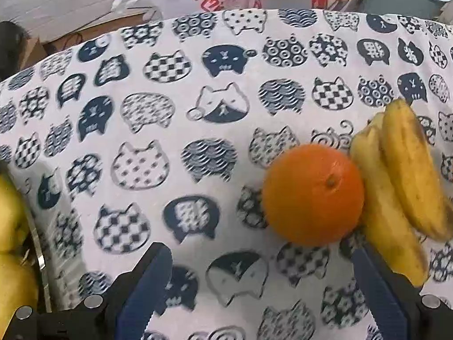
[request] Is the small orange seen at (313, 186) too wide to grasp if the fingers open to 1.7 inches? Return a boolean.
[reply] true
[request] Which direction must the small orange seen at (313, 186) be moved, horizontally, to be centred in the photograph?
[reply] left
